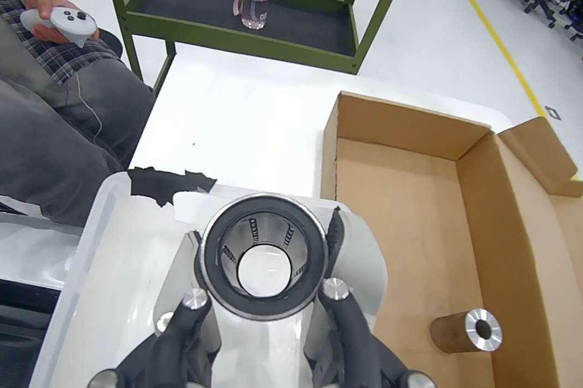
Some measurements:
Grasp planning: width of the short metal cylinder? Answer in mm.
39
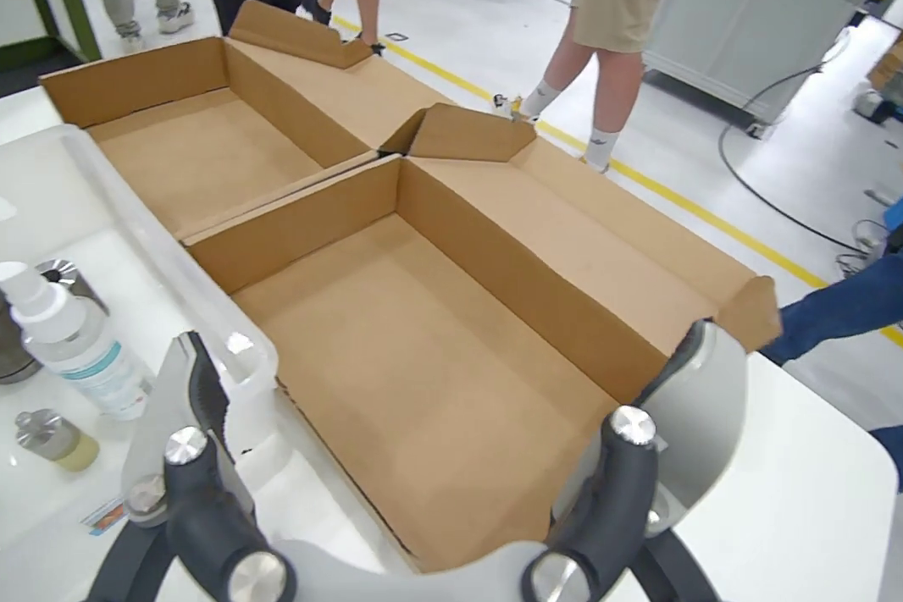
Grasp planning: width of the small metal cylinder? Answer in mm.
26
